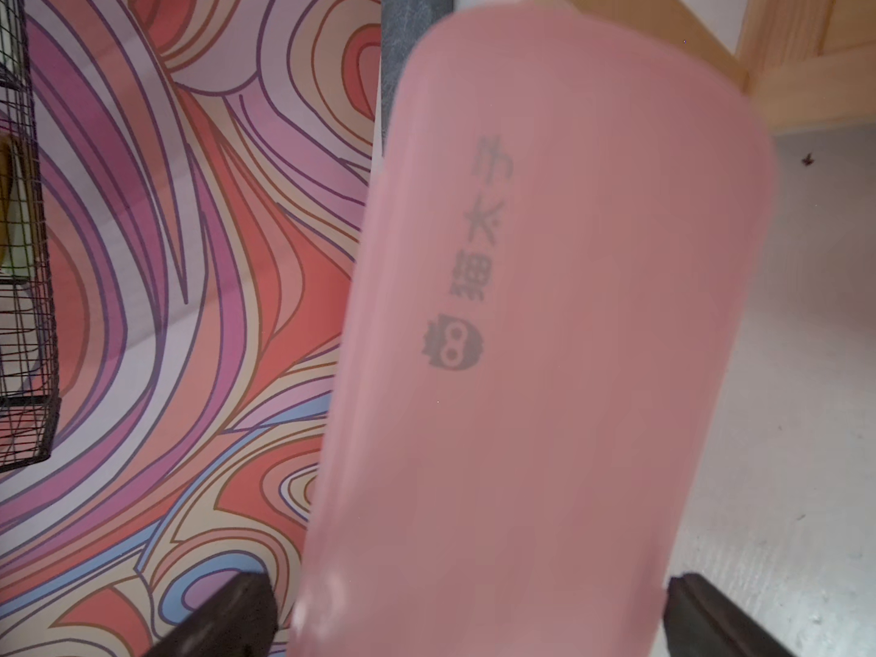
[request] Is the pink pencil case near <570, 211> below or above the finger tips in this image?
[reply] The pink pencil case near <570, 211> appears above the finger tips in the image.
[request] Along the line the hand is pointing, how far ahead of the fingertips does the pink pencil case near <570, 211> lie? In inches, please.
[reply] Around 0.6 in to go.
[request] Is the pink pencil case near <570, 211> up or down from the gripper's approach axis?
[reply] It's up in the gripper's frame.
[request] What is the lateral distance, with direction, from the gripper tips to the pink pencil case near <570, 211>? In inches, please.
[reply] About 0.6 in to the right, I think.
